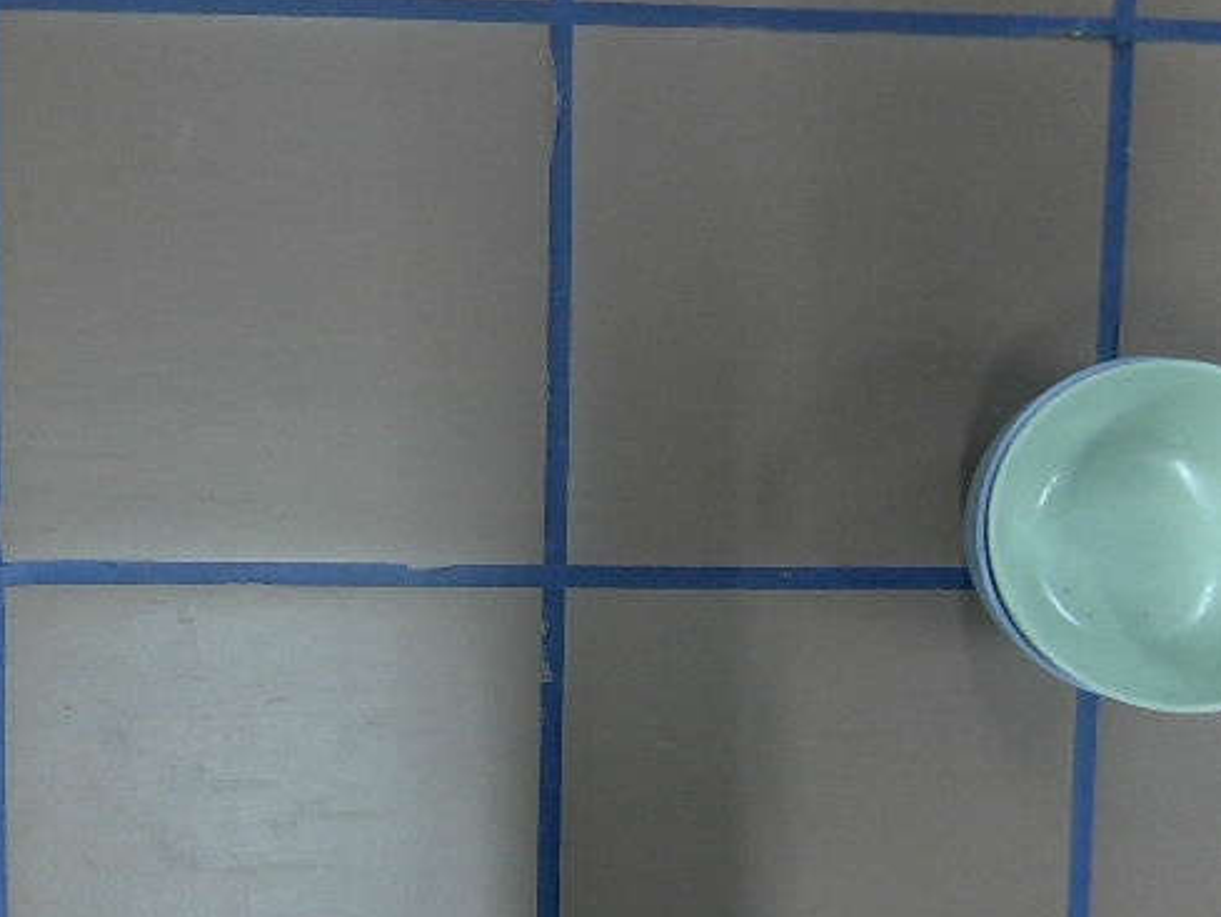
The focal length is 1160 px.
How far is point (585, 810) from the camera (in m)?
0.51
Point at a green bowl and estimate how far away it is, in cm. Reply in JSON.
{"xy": [1142, 488], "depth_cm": 49.9}
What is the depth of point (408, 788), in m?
0.51
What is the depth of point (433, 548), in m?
0.50
